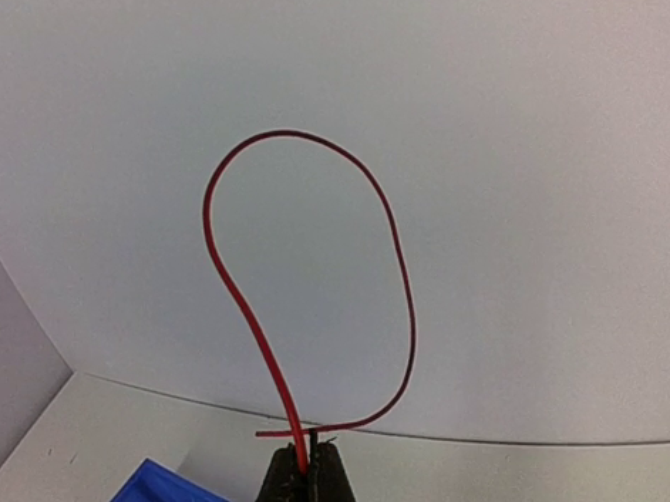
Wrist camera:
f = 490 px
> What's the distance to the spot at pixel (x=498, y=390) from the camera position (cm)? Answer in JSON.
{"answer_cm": 58}
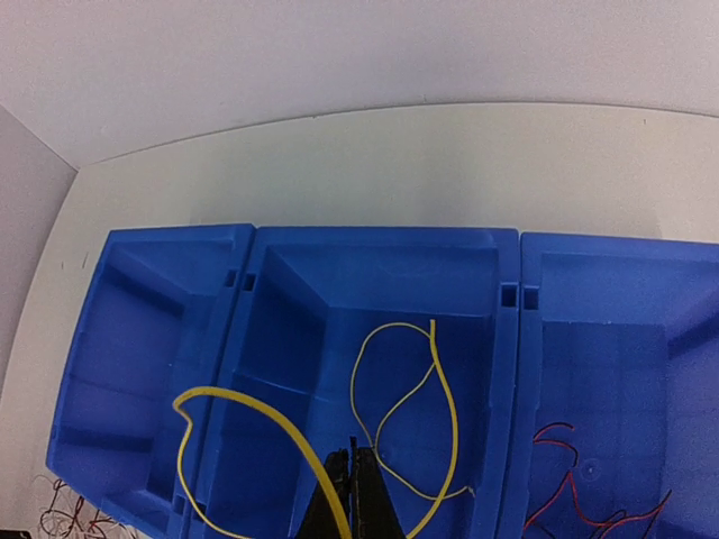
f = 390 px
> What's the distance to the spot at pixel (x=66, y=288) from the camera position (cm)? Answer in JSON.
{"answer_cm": 44}
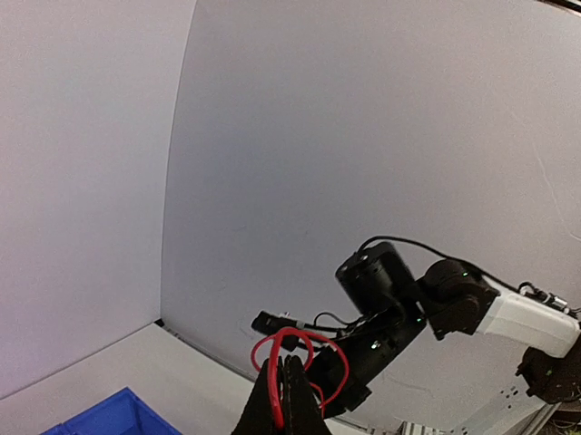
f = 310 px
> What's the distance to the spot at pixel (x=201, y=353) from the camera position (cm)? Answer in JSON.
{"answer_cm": 77}
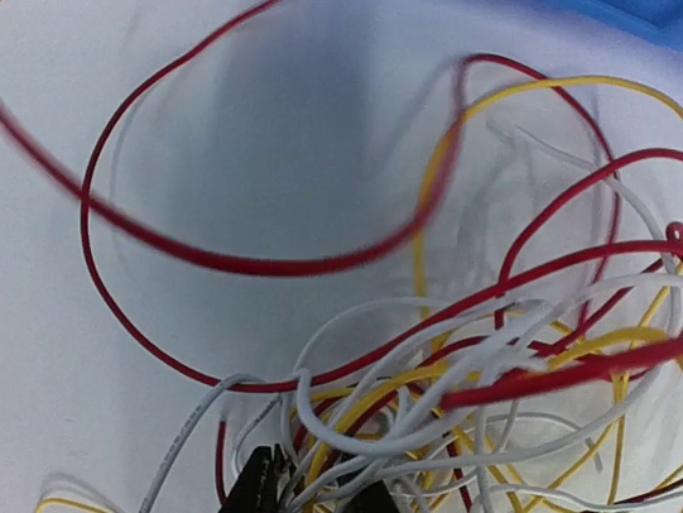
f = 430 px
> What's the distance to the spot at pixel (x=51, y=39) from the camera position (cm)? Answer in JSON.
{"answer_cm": 10}
